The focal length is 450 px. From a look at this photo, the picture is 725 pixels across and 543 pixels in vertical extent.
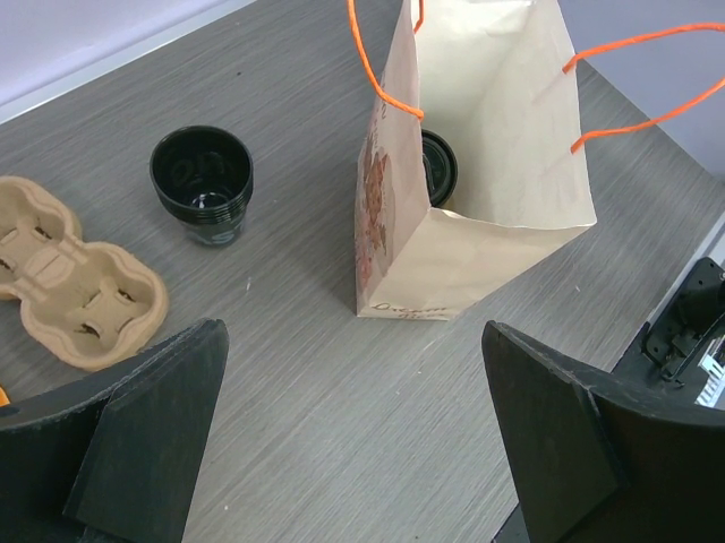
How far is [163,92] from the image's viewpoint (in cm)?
55.7

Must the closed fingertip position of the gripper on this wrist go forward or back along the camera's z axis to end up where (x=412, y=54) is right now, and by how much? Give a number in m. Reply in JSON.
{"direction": "forward", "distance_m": 0.154}

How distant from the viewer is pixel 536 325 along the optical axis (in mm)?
555

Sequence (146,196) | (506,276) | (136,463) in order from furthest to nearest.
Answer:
(146,196) → (506,276) → (136,463)

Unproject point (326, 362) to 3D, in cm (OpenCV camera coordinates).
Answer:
(-4.0, 9.7, 48.7)

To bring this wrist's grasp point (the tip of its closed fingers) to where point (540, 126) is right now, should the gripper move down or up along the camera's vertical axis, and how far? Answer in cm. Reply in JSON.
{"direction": "up", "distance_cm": 13.8}

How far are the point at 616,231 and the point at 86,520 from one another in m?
0.70

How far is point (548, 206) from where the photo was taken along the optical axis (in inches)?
13.03

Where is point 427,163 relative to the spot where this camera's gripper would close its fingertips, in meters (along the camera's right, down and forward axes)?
(0.068, -0.129, 0.298)

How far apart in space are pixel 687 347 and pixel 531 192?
1.302 ft

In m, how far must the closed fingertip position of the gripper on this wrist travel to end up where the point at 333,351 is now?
0.35

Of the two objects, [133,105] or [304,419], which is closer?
[304,419]

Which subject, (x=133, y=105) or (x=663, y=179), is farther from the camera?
(x=663, y=179)

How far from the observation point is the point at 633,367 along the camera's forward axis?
561mm

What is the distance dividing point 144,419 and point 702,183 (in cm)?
86.6

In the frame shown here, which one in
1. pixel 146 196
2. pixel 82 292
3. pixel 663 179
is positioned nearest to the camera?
pixel 82 292

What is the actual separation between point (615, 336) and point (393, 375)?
0.31 metres

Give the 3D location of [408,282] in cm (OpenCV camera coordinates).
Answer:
(3.9, 0.7, 38.9)

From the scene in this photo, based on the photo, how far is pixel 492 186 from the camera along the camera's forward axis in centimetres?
42.8

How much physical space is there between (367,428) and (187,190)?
315 millimetres

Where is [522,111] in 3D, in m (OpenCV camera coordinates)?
(0.140, -0.143, 0.389)

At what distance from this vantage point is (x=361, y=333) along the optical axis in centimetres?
50.6

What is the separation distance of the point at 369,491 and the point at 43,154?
51.7cm

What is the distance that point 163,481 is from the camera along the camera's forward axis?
0.10 metres

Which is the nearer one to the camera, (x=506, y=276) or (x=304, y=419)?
(x=506, y=276)

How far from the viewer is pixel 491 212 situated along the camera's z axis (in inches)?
16.70

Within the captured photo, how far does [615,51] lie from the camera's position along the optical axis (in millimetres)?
724
